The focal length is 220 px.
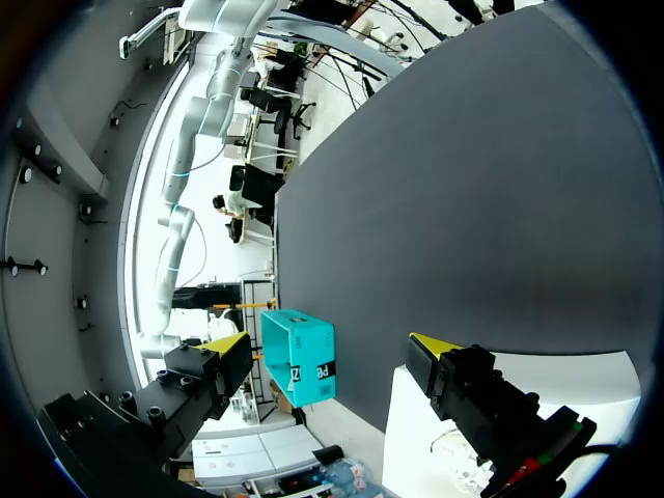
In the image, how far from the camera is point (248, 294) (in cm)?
332.5

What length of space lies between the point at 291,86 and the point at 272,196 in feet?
10.439

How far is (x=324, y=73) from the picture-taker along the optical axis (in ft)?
8.387

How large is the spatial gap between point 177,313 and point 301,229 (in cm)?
300.5

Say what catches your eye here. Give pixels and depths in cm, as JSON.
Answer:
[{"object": "teal box", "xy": [302, 358], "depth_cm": 62.8}]

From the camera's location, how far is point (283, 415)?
114.12 inches

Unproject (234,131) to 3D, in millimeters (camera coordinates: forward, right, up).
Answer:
(3370, -1780, 2317)

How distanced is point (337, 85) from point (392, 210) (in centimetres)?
269.6

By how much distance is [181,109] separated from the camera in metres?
2.778

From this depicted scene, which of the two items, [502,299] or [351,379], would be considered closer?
[502,299]

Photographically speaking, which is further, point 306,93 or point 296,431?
point 306,93

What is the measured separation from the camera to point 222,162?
127.55 inches

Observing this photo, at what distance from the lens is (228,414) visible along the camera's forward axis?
2642mm

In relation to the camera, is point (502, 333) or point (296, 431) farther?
point (296, 431)

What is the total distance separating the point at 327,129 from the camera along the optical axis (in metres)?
2.349

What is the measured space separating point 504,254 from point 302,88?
173.93 inches

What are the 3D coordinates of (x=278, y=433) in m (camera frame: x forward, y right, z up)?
(2.483, -0.791, -2.757)

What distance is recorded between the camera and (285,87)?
3.694m
